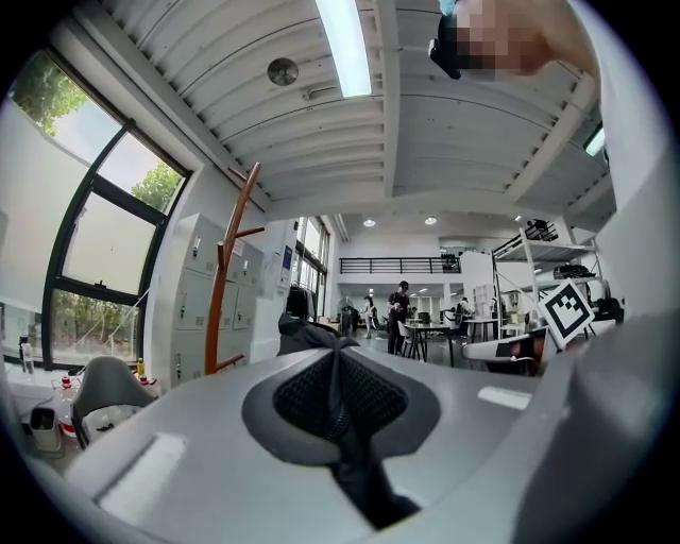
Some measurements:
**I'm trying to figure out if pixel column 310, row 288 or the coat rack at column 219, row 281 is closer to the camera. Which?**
The coat rack at column 219, row 281 is in front.

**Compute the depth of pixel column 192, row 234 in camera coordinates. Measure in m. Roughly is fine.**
Maybe 0.95 m.

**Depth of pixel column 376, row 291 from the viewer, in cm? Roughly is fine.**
Somewhere near 728 cm.

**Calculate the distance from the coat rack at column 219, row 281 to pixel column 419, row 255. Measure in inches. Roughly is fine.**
About 309 in, straight-line.

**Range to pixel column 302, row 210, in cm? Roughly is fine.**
228 cm, roughly.

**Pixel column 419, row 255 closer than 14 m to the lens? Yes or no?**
yes

